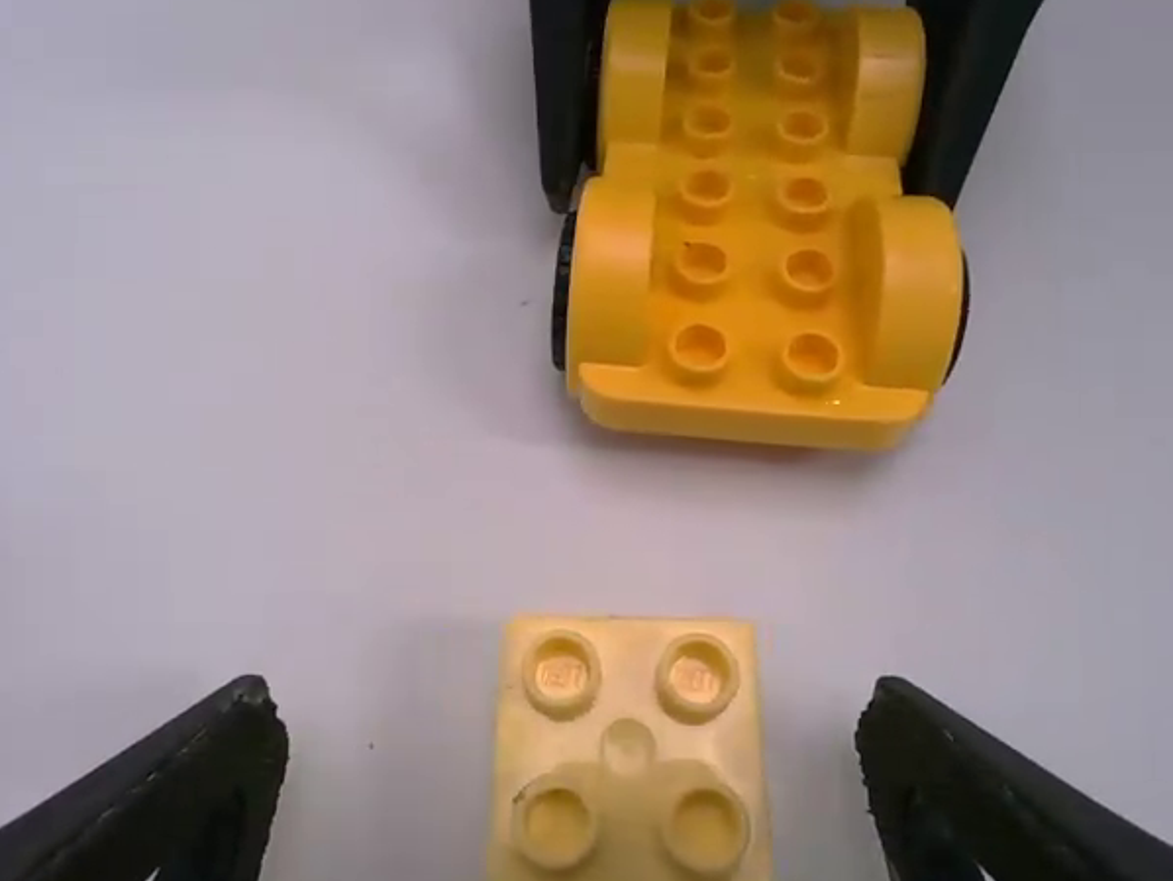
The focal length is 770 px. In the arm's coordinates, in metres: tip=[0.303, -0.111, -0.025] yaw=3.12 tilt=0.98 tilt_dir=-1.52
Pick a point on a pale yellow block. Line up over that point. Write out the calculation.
Pale yellow block: pixel (628, 770)
Going straight down, the gripper lands at: (566, 720)
Gap right in the image ≈ 0.007 m
Gap up in the image ≈ -0.007 m
Image right, in the arm's axes = (cos(yaw), sin(yaw)) = (cos(3.12), sin(3.12)) = (-1.000, 0.022)
Image up, in the arm's axes = (-sin(yaw), cos(yaw)) = (-0.022, -1.000)
Move = gap right × image right + gap up × image up = 0.007 × (-1.000, 0.022) + (-0.007) × (-0.022, -1.000) = (-0.007, 0.007) m
Goal = tip + move = (0.303, -0.111) + (-0.007, 0.007) = (0.296, -0.104) m
Length of the move = √((-0.007)² + 0.007²) = 0.010 m
Lined up before moving (within 0.02 m)? 0.010 < 0.02, so yes
